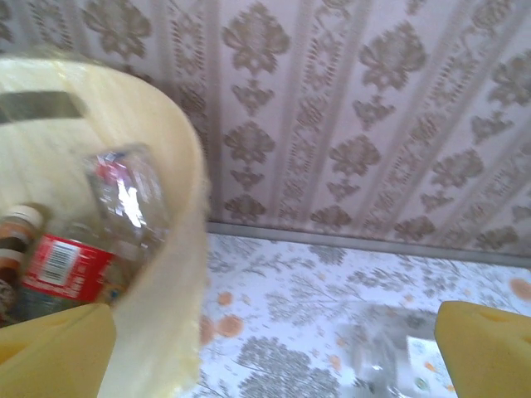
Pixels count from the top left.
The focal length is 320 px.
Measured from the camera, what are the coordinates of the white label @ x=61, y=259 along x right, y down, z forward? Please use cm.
(-17.5, 5.1, 27.2)
